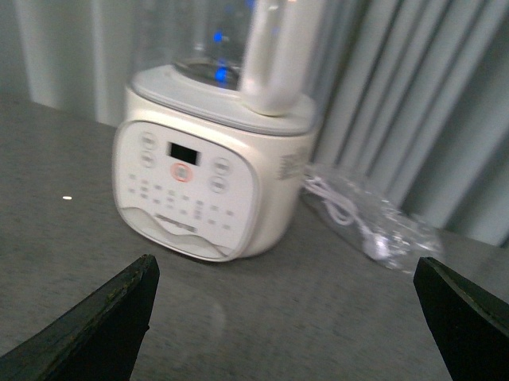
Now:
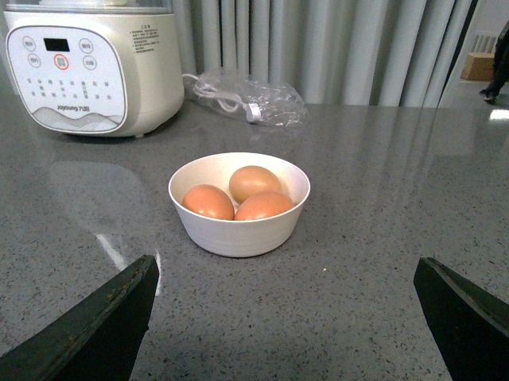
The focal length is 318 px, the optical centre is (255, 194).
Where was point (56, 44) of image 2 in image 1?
[183, 153]
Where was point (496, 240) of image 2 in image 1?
out of view
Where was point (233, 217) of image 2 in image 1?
out of view
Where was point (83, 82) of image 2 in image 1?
[199, 202]
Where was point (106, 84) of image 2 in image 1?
[229, 213]
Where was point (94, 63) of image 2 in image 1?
[223, 188]
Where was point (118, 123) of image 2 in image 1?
[224, 255]
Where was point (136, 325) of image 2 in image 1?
on the gripper
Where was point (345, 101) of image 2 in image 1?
[471, 234]
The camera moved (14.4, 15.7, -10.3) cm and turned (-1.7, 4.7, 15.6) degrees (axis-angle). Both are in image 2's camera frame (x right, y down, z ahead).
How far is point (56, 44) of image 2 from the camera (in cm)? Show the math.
Same point in image 1: (183, 153)
Lens distortion: small
Without the rotation = (183, 153) rotated by (1.7, -4.7, -15.6) degrees = (145, 167)
Disparity in y = 167 - 44 = 123 px
Pixels from centre = 167 - 194 = -27 px
Depth = (focal length * move down - pixels from centre * move ahead) / disparity = (318 * 15.7 - (-27) * (-10.3)) / 123 = (4992.6 - 278.1) / 123 = 4714.5 / 123 = 38.3 cm
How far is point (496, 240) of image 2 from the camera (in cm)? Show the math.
Same point in image 1: out of view, so can't triangulate
Estimated depth ≈ 28.0 cm
